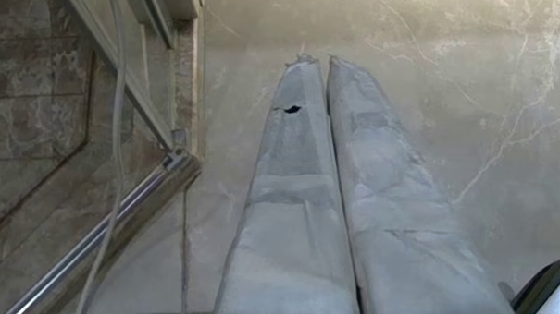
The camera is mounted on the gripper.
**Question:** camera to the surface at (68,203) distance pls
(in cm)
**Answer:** About 62.0 centimetres.

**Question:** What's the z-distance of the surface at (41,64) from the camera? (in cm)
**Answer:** About 66.8 centimetres.

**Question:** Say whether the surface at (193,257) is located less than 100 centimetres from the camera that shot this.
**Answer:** Yes.

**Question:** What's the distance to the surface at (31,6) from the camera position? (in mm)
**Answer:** About 689 millimetres.

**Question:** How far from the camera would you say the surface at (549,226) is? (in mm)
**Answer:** About 643 millimetres.

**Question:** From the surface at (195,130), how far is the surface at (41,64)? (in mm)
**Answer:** About 200 millimetres.

